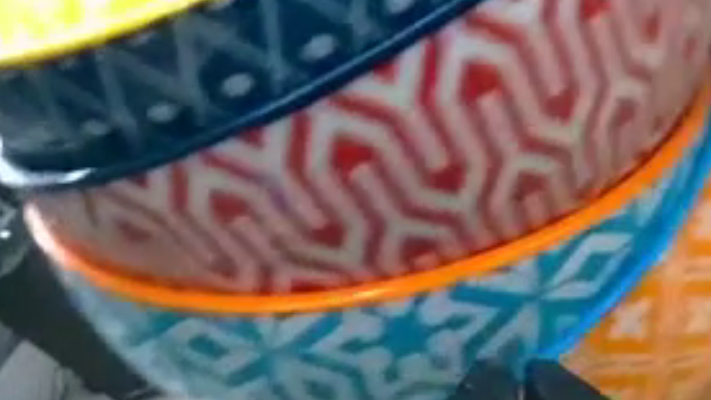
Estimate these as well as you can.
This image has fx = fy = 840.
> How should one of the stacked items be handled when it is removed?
It should be grasped gently by its rim and lifted slowly so that the rest of the stack is not disturbed.
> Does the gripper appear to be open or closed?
The gripper appears to be nearly closed, as its dark tips are close together.
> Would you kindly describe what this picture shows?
The picture shows a close, slightly blurred view of a stack of colourful patterned bowls, with dark tips visible at the lower edge.
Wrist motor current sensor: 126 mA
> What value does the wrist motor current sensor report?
The wrist motor current sensor reports 126 mA.
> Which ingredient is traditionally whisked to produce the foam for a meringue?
Egg whites
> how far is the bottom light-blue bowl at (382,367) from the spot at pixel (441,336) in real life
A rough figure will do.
It's about 1 cm.
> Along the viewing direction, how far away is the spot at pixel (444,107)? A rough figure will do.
I'd say 9 cm.
